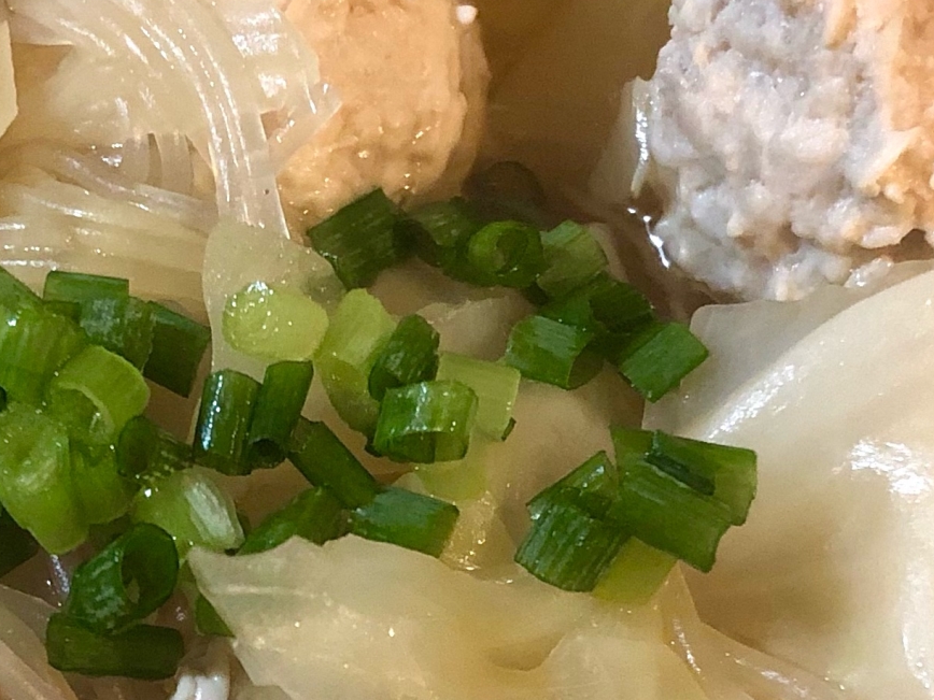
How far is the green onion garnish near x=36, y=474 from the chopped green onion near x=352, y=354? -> The straight-line distance between the green onion garnish near x=36, y=474 and the chopped green onion near x=352, y=354 is 2.4 cm.
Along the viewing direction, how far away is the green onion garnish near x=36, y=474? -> The camera depth at the green onion garnish near x=36, y=474 is 15.0 cm.
